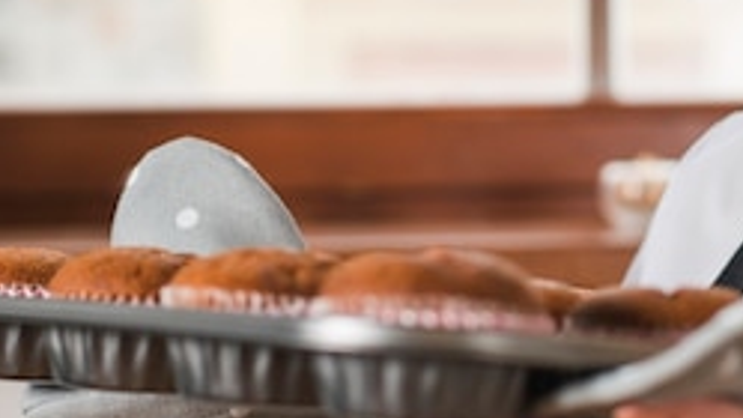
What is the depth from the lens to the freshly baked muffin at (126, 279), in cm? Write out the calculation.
Opposite edges: (48, 291), (188, 256)
Physical size across the view ≈ 5.1 cm
Size in pixels = √((188 − 48)² + (291 − 256)²) = 144 px
Focal length ≈ 2470 px
Depth = focal length × physical size ÷ size in pixels = 2470 × 5.1 ÷ 144 = 87.5 cm
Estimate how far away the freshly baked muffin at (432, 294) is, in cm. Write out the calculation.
Opposite edges: (313, 302), (548, 310)
Physical size across the view ≈ 7.7 cm
Size in pixels = √((548 − 313)² + (310 − 302)²) = 235 px
Depth = focal length × physical size ÷ size in pixels = 2470 × 7.7 ÷ 235 = 80.9 cm
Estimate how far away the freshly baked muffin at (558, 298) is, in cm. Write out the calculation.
Opposite edges: (530, 282), (591, 298)
Physical size across the view ≈ 2.2 cm
Size in pixels = √((591 − 530)² + (298 − 282)²) = 63 px
Depth = focal length × physical size ÷ size in pixels = 2470 × 2.2 ÷ 63 = 86.3 cm
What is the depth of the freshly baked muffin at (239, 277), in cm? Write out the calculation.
Opposite edges: (159, 300), (339, 260)
Physical size across the view ≈ 6.2 cm
Size in pixels = √((339 − 159)² + (300 − 260)²) = 184 px
Depth = focal length × physical size ÷ size in pixels = 2470 × 6.2 ÷ 184 = 83.2 cm
